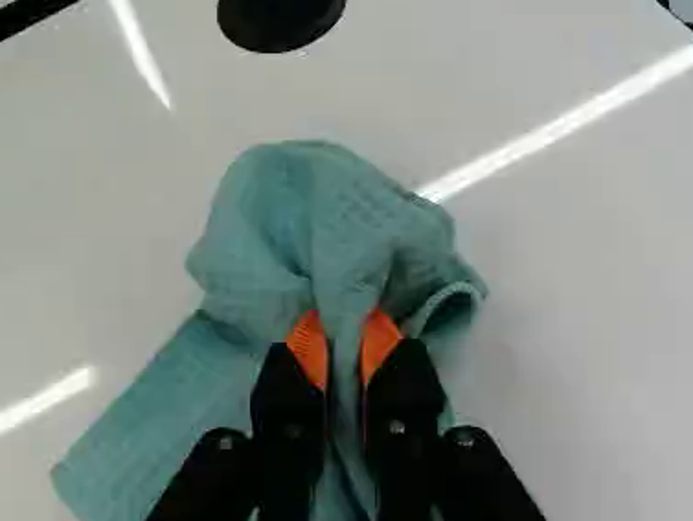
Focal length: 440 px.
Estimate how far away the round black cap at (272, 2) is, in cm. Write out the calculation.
True span ≈ 9.1 cm
Edge pixels: (217, 2), (346, 2)
Span in pixels = 346 - 217 = 129 px
Depth = focal length · true span / span in pixels = 440 · 9.1 / 129 = 31.0 cm
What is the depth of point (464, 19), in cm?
27.4
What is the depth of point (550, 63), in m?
0.255
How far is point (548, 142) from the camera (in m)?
0.238
